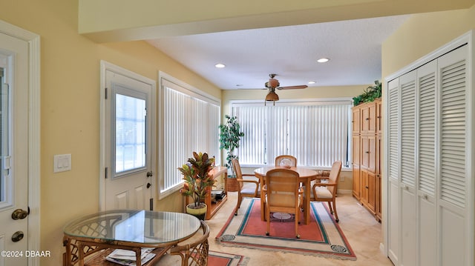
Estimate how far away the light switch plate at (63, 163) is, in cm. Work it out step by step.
Endpoints: (62, 154), (62, 171)
Real span ≈ 13.6 cm
Apparent span = 171 − 154 = 17 px
Focal length ≈ 230 px
Depth = focal length × real span ÷ apparent span = 230 × 13.6 ÷ 17 = 184.0 cm
